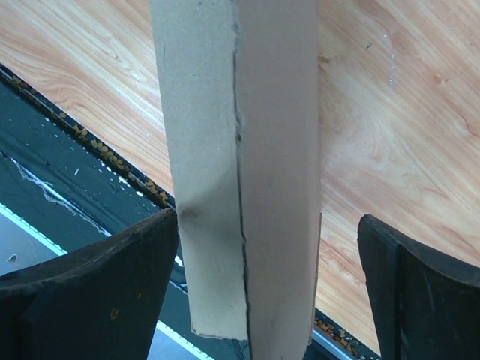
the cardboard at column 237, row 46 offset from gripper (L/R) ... Left: 0.4 inches
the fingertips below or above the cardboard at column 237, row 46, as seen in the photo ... Below
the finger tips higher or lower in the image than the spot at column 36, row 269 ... Higher
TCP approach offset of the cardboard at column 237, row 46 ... 1.3 inches
